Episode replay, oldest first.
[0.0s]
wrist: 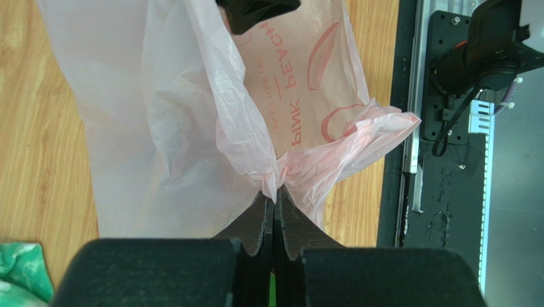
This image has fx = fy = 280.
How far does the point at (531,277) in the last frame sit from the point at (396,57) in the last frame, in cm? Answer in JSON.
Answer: {"value_cm": 38.0}
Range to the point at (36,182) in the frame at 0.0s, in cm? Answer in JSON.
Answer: {"value_cm": 34.1}
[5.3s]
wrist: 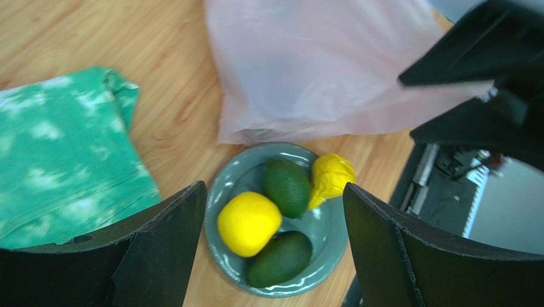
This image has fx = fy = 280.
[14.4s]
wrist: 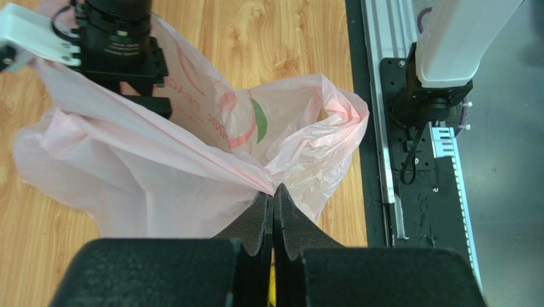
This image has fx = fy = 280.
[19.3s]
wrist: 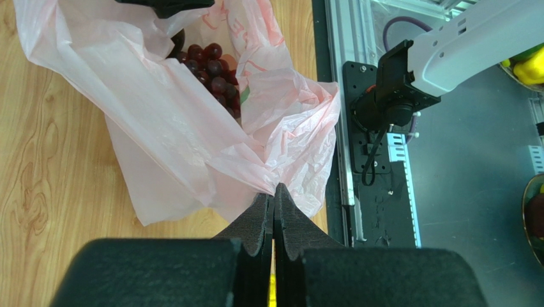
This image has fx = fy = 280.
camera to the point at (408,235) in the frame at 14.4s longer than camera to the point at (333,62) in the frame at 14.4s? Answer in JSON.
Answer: {"value": false}
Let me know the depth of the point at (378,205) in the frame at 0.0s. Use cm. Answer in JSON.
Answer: {"value_cm": 38.8}
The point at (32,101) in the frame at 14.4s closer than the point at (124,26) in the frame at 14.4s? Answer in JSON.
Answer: {"value": false}
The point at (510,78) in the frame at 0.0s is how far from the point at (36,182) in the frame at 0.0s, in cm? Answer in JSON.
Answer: {"value_cm": 56.9}
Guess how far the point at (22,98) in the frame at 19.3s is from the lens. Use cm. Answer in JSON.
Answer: {"value_cm": 32.6}
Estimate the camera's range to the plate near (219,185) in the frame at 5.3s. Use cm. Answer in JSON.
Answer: {"value_cm": 39.1}
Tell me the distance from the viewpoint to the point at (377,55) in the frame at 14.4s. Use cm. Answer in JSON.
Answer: {"value_cm": 48.9}
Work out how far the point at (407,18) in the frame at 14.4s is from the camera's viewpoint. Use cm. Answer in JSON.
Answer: {"value_cm": 51.0}
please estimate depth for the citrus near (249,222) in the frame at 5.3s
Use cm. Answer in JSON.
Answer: {"value_cm": 32.8}
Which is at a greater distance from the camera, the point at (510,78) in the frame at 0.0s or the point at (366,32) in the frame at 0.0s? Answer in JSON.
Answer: {"value": "point at (366,32) in the frame at 0.0s"}
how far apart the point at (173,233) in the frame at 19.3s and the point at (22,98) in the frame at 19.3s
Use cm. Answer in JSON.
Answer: {"value_cm": 24.2}
